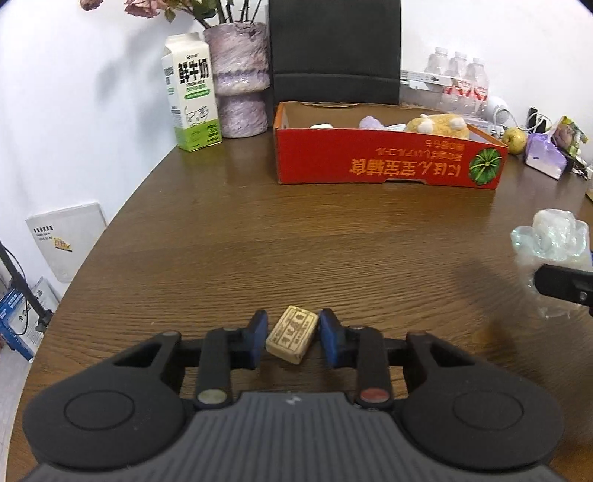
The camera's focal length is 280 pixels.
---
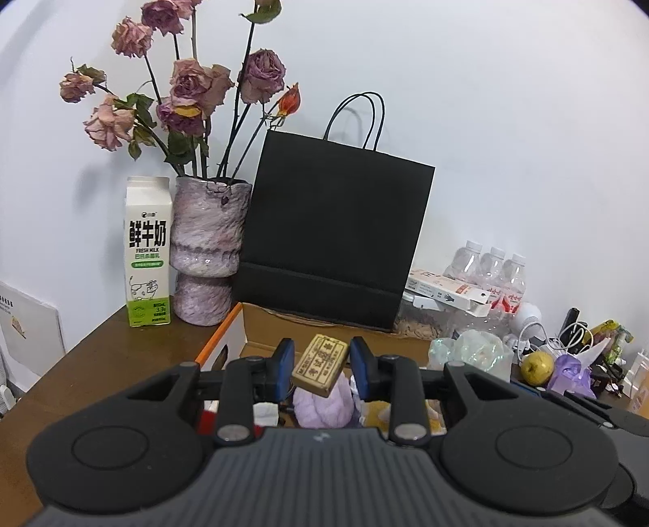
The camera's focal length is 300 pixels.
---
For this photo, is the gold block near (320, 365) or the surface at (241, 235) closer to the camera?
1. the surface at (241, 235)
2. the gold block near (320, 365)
2. the gold block near (320, 365)
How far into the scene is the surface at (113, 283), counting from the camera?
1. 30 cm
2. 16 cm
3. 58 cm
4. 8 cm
3. 58 cm
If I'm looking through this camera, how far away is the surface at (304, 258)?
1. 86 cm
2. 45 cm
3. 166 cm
2. 45 cm
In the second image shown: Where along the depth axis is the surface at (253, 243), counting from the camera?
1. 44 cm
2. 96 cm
1. 44 cm
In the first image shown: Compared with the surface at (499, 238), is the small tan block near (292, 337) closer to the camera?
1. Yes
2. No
1. Yes
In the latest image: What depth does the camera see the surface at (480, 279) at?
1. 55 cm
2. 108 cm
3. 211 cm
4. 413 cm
1. 55 cm
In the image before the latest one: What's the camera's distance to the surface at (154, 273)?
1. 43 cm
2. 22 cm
2. 22 cm
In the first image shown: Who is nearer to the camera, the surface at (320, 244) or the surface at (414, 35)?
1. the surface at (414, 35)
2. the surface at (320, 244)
2. the surface at (320, 244)
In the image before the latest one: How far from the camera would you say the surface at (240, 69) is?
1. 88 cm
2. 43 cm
2. 43 cm
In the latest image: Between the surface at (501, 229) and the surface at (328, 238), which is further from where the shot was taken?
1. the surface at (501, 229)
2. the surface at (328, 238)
1. the surface at (501, 229)
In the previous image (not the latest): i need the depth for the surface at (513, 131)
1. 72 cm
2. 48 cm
2. 48 cm
